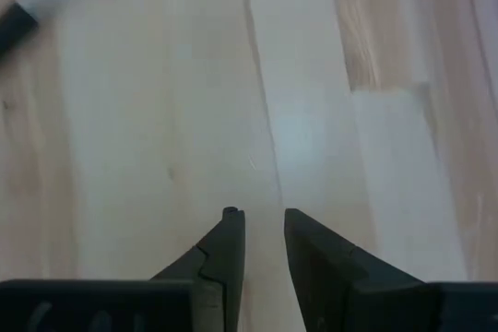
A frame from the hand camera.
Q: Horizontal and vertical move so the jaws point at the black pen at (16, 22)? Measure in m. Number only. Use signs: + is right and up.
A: [-0.111, +0.070]
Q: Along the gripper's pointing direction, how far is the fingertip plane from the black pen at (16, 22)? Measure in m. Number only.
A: 0.053
